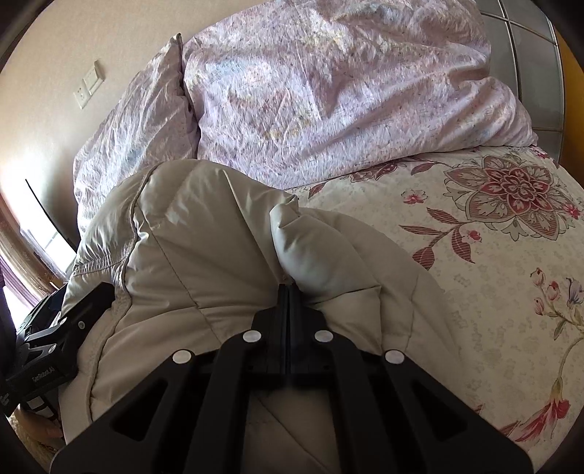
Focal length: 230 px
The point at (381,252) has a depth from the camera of 123mm.
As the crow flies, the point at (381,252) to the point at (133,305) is 147mm.
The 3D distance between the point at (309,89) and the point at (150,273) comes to 256mm.
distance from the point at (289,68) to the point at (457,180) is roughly 235mm
